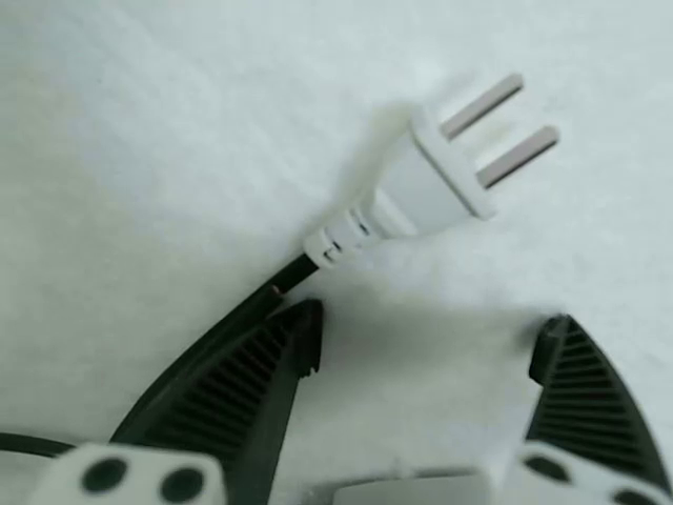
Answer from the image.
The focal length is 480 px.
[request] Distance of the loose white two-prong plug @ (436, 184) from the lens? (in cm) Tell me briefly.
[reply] About 8.9 cm from the camera.
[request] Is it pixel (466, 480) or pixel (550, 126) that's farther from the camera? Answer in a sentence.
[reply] The more distant is pixel (466, 480).
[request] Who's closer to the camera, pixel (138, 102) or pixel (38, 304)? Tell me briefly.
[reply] Pixel (138, 102).
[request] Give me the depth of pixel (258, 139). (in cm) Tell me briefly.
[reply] Looks like 9.7 cm.
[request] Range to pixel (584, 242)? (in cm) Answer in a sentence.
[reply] That's 10.5 cm.
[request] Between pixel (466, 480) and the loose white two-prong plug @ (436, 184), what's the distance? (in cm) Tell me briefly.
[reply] Looks like 10.2 cm.
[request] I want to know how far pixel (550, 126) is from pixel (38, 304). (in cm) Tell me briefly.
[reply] 12.4 cm or so.
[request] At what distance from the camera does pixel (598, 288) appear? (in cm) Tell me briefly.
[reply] Looks like 11.1 cm.
